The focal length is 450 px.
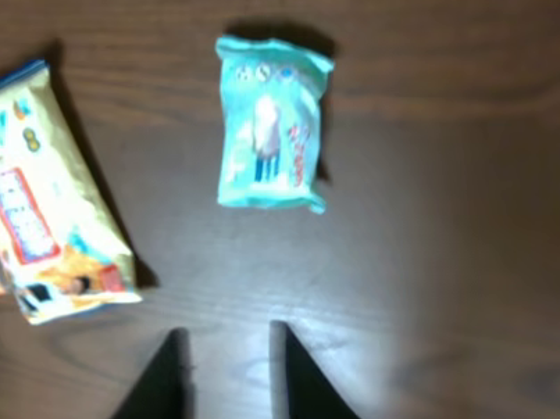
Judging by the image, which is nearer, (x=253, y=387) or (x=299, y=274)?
(x=299, y=274)

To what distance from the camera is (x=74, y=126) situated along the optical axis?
1.178 ft

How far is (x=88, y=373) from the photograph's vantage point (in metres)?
0.437

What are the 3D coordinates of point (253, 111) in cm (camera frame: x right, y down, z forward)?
(-1.9, -6.8, 31.0)

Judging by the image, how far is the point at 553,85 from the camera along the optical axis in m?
0.316

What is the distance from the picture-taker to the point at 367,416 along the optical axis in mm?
410

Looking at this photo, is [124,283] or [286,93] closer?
[286,93]

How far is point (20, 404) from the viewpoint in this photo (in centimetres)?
46.2

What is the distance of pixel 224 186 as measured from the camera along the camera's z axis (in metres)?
0.334

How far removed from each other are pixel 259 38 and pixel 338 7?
58 millimetres

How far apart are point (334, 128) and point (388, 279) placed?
0.127 m

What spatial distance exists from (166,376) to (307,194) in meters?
0.259

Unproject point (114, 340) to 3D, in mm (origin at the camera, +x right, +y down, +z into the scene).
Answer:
(-159, 127, 420)

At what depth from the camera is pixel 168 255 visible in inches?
15.17

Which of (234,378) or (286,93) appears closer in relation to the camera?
(286,93)

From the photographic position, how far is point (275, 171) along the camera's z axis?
0.318m

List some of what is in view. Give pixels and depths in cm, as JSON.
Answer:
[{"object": "teal packet", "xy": [273, 124], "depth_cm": 30.9}]

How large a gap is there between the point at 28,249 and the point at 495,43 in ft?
1.261
